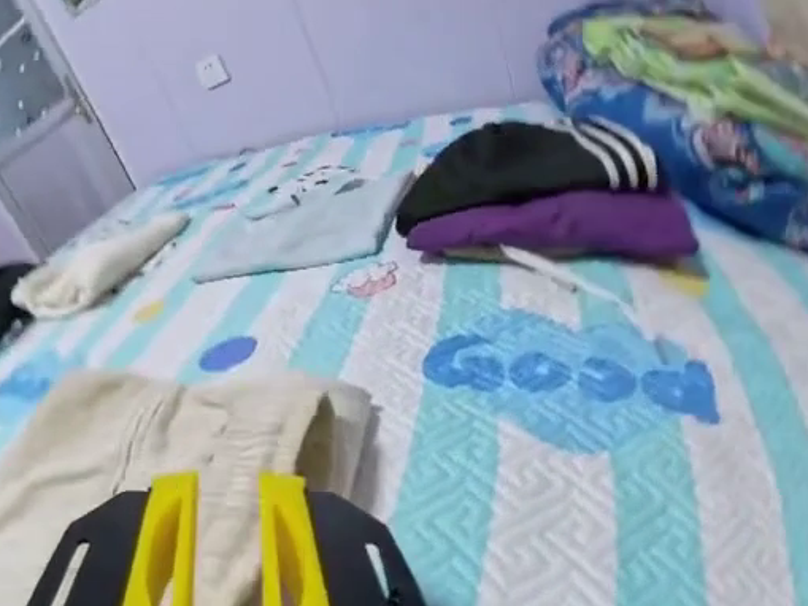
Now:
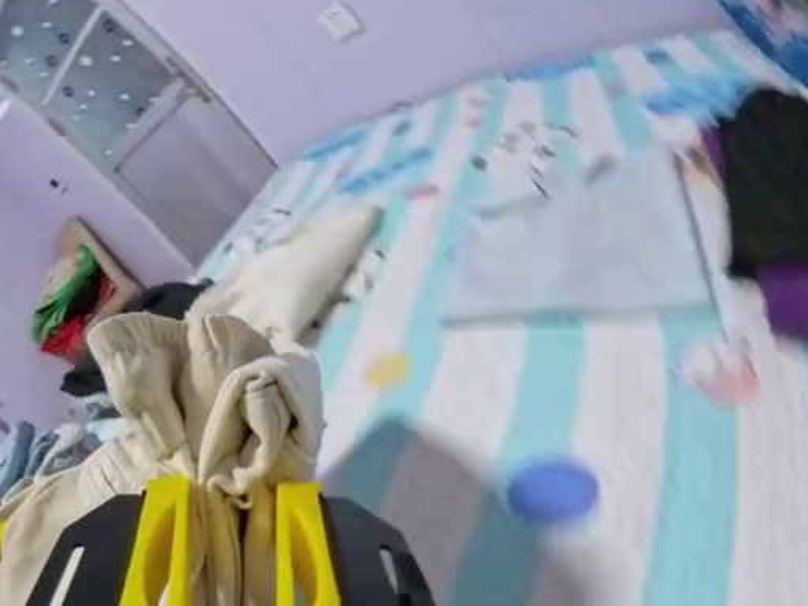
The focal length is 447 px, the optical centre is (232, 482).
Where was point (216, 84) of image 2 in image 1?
[99, 109]
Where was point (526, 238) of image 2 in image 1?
[270, 231]
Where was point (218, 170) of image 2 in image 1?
[85, 185]
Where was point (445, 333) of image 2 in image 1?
[194, 286]
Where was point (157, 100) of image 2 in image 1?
[47, 113]
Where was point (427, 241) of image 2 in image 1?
[212, 237]
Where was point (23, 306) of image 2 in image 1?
out of view
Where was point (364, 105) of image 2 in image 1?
[215, 146]
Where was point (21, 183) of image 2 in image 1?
out of view
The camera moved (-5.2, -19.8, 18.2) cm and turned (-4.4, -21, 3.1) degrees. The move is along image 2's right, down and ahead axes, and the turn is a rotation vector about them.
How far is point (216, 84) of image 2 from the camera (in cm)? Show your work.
In image 1: (99, 109)
Lens distortion: too large to triangulate
Estimated depth ≈ 118.8 cm
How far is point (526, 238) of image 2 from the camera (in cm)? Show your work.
In image 1: (270, 231)
Lens distortion: too large to triangulate
Estimated depth ≈ 37.3 cm
